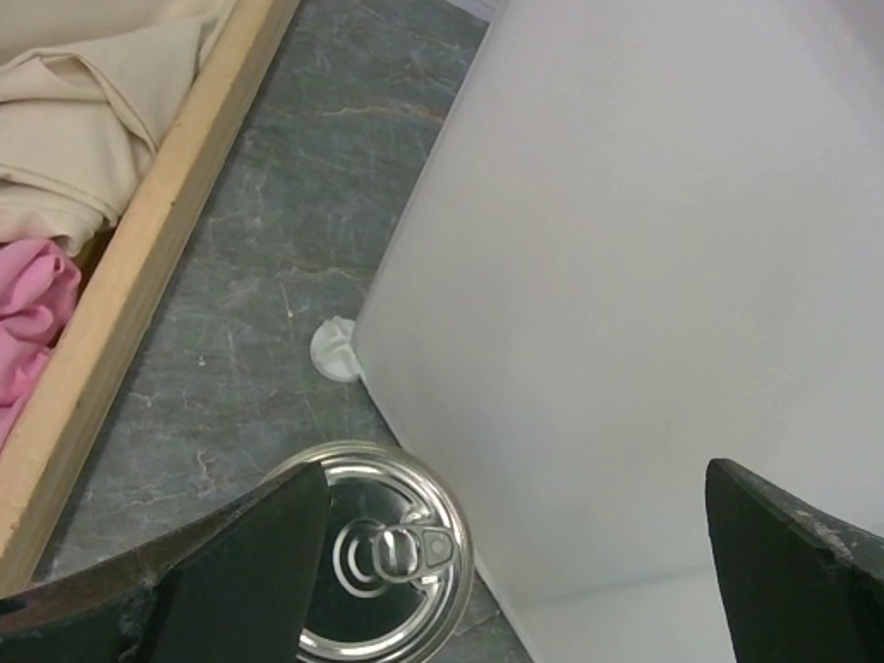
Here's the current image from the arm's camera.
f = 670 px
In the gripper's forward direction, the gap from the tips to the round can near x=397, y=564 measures 26 mm.
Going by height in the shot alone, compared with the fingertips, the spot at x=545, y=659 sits lower.
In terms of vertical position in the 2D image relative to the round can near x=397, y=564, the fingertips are further up.
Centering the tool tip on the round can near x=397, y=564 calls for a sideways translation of 43 mm to the left.
